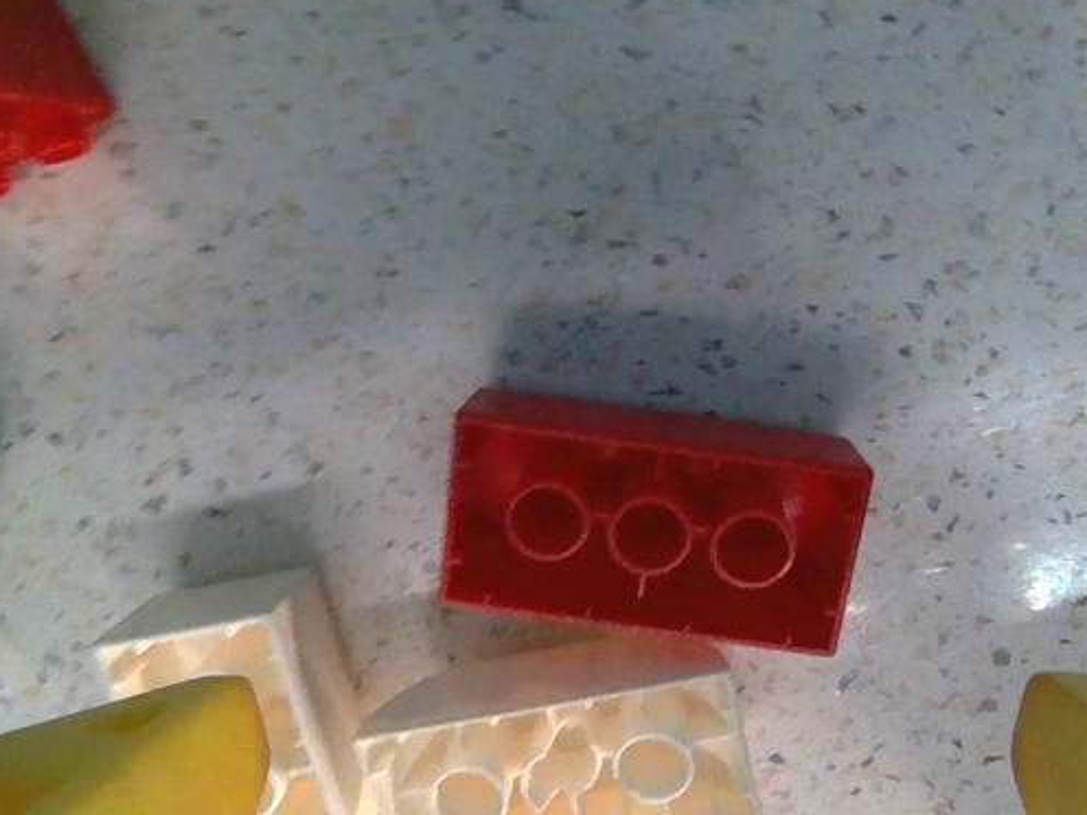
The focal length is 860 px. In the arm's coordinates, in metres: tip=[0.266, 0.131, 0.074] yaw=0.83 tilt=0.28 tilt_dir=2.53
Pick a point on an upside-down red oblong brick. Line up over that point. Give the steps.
Upside-down red oblong brick: pixel (656, 518)
Spot straight below the gripper: (646, 570)
Error right in the picture ≈ 0.001 m
Error up in the picture ≈ 0.008 m
Picture right, in the arm's axes = (cos(yaw), sin(yaw)) = (cos(0.83), sin(0.83)) = (0.675, 0.738)
Picture up, in the arm's axes = (-sin(yaw), cos(yaw)) = (-0.738, 0.675)
Move = error right × picture right + error up × picture up = 0.001 × (0.675, 0.738) + 0.008 × (-0.738, 0.675) = (-0.005, 0.006) m
Target = tip + move = (0.266, 0.131) + (-0.005, 0.006) = (0.261, 0.137) m
Distance to move = √((-0.005)² + 0.006²) = 0.008 m
Lined up before moving (within 0.02 m)? 0.008 < 0.02, so yes
